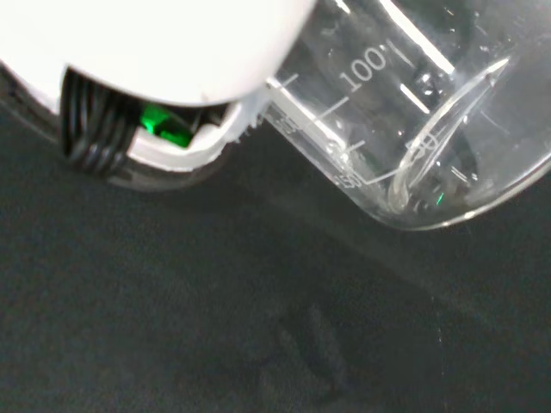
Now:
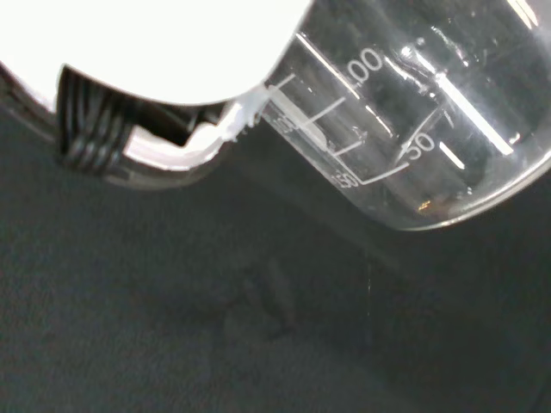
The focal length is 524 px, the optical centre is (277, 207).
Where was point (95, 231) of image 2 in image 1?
[107, 278]
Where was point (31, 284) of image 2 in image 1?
[38, 340]
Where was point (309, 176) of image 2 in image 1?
[350, 205]
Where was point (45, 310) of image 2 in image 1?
[53, 370]
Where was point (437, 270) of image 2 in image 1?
[528, 314]
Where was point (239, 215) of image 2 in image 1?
[270, 253]
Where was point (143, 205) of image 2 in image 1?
[159, 246]
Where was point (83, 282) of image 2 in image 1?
[94, 337]
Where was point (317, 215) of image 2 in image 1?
[364, 250]
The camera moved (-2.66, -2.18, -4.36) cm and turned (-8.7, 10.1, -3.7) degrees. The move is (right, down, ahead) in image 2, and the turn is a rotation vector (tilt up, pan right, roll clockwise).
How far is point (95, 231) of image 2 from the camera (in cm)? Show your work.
In image 1: (107, 278)
Lens distortion: small
Without the rotation = (107, 278) rotated by (8.7, -10.1, 3.7) degrees = (-3, 185)
Shift in x = -3 - 95 = -98 px
Pixels from centre = -3 - 277 = -280 px
Depth = (focal length * move right - pixels from centre * move ahead) / shift = (524 * (-2.66) - (-280) * (-4.36)) / (-98) = (-1393.84 - 1220.8) / (-98) = -2614.64 / (-98) = 26.7 cm
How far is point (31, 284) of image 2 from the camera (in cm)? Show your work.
In image 1: (38, 340)
Lens distortion: small
Without the rotation = (38, 340) rotated by (8.7, -10.1, 3.7) degrees = (-83, 247)
Shift in x = -83 - 31 = -114 px
Pixels from centre = -83 - 277 = -360 px
Depth = (focal length * move right - pixels from centre * move ahead) / shift = (524 * (-2.66) - (-360) * (-4.36)) / (-114) = (-1393.84 - 1569.6) / (-114) = -2963.44 / (-114) = 26.0 cm
